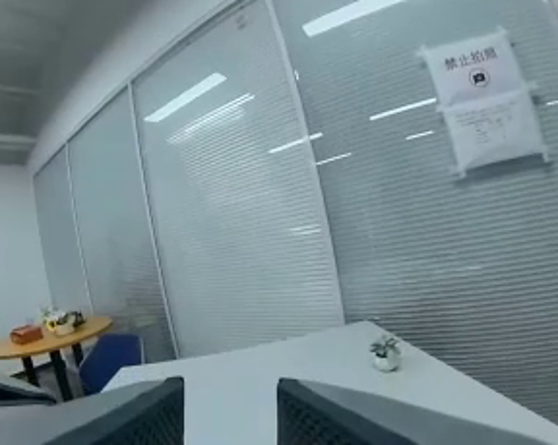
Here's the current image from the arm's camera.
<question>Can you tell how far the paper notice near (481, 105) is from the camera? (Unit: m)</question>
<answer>Looks like 0.95 m.</answer>
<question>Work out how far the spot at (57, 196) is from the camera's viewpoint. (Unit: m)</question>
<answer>I'd say 2.63 m.</answer>
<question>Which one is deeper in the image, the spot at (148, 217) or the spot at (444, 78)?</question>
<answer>It would be the spot at (148, 217).</answer>
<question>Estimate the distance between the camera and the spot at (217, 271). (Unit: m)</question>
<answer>About 1.57 m from the camera.</answer>
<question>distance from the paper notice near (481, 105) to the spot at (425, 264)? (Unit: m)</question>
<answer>Best guess: 0.62 m.</answer>
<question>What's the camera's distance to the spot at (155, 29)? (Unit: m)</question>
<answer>1.73 m, roughly.</answer>
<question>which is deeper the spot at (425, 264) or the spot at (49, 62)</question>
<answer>It would be the spot at (49, 62).</answer>
